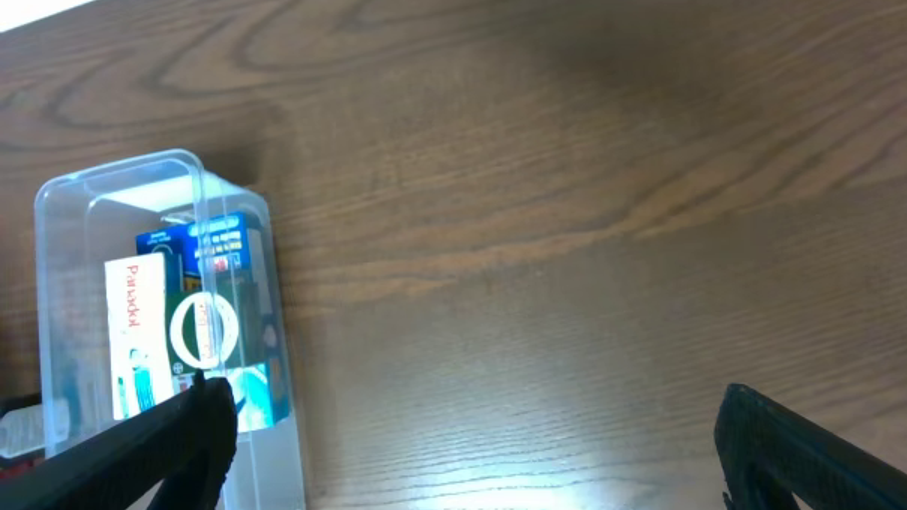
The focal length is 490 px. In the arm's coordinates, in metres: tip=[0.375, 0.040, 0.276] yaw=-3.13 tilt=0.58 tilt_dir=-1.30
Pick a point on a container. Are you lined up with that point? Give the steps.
Container: at (105, 204)
Going straight down, the gripper lands at: (538, 335)
Gap right in the picture ≈ -0.333 m
Gap up in the picture ≈ 0.099 m
Picture right, in the arm's axes = (cos(yaw), sin(yaw)) = (cos(-3.13), sin(-3.13)) = (-1.000, -0.012)
Picture up, in the arm's axes = (-sin(yaw), cos(yaw)) = (0.012, -1.000)
Move = gap right × picture right + gap up × picture up = -0.333 × (-1.000, -0.012) + 0.099 × (0.012, -1.000) = (0.334, -0.095) m
New position = tip + move = (0.375, 0.040) + (0.334, -0.095) = (0.709, -0.055) m
Length of the move = √(0.334² + (-0.095)²) = 0.347 m
Lined up (within 0.02 m)? 0.347 ≥ 0.02, so no
